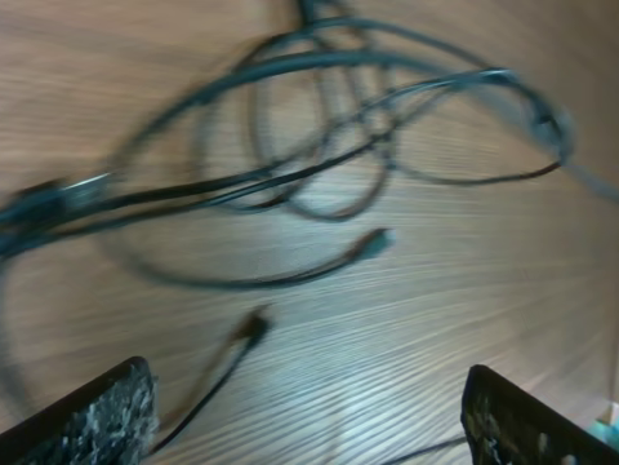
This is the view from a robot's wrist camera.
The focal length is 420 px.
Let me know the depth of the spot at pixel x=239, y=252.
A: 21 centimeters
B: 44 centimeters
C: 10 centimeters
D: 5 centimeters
A
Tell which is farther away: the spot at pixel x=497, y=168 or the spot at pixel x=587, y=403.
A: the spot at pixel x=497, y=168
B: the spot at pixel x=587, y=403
B
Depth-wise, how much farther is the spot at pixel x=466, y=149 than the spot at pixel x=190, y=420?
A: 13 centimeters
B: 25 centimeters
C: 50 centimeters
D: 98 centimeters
A
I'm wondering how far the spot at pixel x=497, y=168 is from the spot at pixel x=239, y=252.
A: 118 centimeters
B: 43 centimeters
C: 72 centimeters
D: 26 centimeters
D
